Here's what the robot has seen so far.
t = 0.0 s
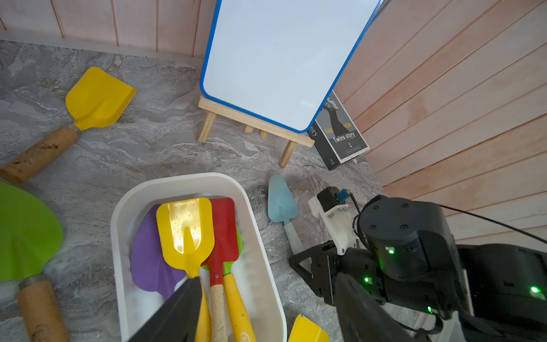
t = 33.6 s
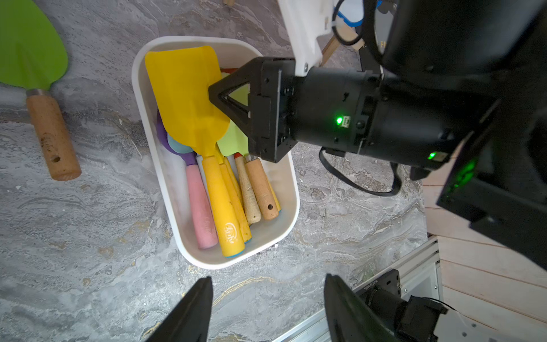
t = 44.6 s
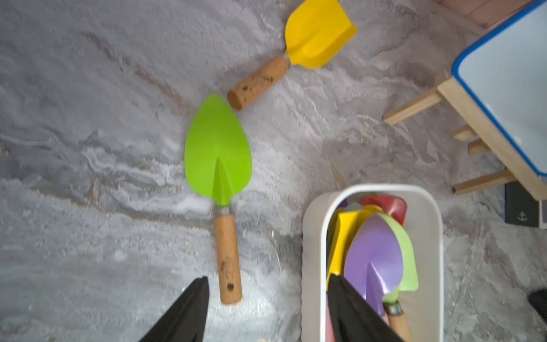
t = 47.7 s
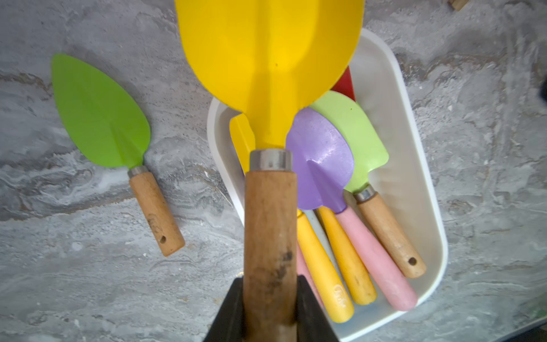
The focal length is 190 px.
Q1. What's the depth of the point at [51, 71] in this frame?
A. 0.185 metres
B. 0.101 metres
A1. A. 0.185 metres

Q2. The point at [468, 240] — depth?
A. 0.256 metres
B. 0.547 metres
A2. A. 0.256 metres

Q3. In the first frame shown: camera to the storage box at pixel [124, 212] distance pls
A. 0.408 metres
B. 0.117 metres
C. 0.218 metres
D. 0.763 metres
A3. C. 0.218 metres

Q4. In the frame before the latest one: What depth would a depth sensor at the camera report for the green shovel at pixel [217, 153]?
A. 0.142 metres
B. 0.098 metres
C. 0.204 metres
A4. C. 0.204 metres

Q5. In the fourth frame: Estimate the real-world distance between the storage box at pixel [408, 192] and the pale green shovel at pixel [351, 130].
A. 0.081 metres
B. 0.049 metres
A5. A. 0.081 metres

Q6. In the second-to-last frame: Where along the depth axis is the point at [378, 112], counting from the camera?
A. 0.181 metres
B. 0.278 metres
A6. B. 0.278 metres

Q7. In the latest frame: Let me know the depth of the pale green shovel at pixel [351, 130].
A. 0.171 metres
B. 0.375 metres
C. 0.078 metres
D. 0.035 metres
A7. A. 0.171 metres

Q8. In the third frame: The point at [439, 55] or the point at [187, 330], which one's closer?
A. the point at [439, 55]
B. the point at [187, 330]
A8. B. the point at [187, 330]

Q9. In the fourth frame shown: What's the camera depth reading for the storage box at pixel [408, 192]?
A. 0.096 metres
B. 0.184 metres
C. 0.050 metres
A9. B. 0.184 metres

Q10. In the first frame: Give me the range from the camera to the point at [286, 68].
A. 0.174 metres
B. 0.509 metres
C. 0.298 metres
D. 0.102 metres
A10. C. 0.298 metres

